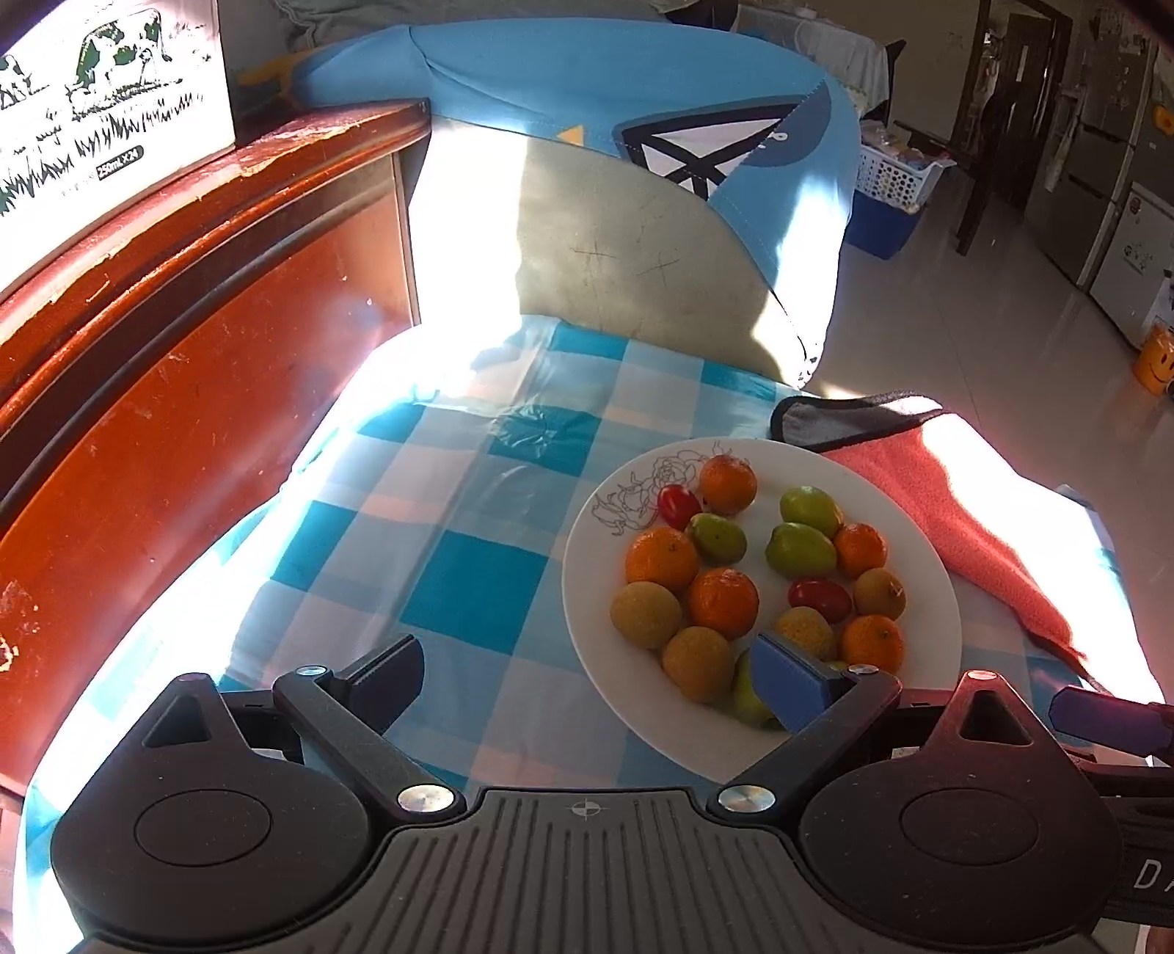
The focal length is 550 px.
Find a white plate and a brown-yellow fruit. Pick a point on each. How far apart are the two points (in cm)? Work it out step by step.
White plate: at (703, 740), depth ≈ 19.6 cm
Brown-yellow fruit: at (698, 657), depth ≈ 20.5 cm
Offset in the image plane ≈ 3.2 cm
Depth offset = 20.5 - 19.6 = 0.9 cm
Distance = √(offset in the image plane² + depth offset²) = √(3.2² + 0.9²) = 3.3 cm
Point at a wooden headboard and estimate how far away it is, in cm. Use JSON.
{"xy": [177, 356], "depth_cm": 19.7}
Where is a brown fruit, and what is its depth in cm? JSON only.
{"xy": [878, 594], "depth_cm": 22.5}
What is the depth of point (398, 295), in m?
0.38
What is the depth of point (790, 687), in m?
0.11
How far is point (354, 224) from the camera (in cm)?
29.7
